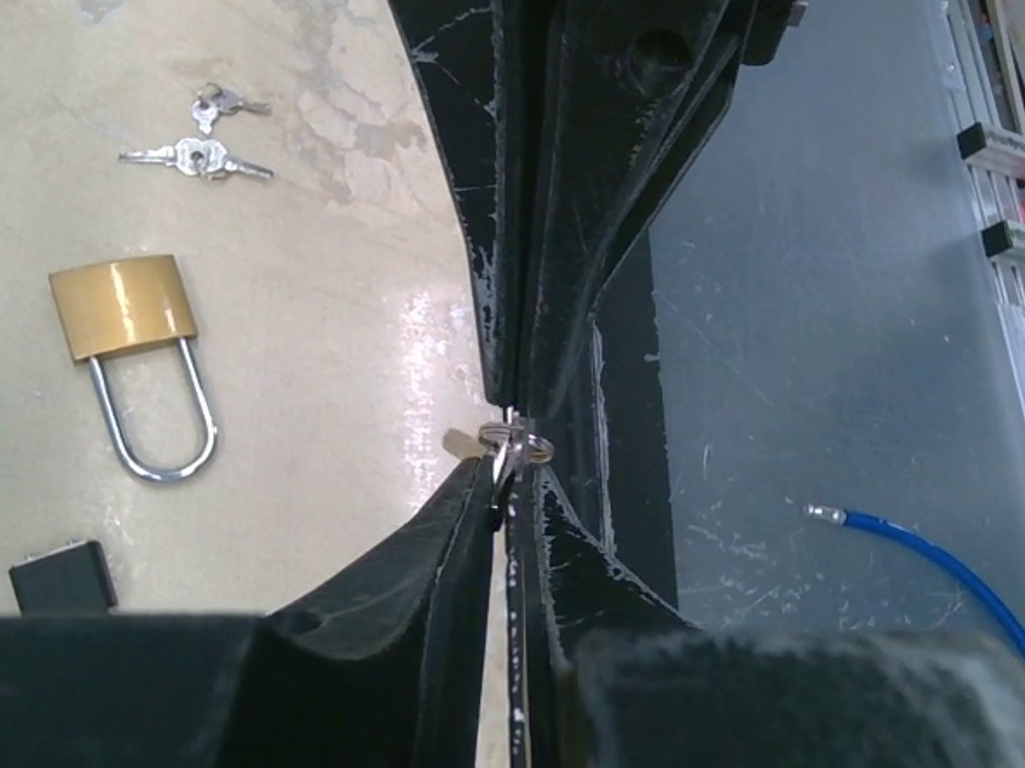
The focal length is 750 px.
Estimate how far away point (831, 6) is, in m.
0.743
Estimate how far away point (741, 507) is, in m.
0.500
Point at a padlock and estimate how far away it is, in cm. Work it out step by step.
Position in the image: (124, 309)
Opposite edges: (111, 262), (173, 479)
Apparent size = √((173 - 111)² + (479 - 262)²) = 226 px
Real size ≈ 11.1 cm
Distance from the camera = focal length × real size / apparent size = 750 × 11.1 / 226 = 36.8 cm
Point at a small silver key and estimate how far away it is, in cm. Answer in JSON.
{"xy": [215, 101], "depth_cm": 43.2}
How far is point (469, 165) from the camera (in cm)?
11.5
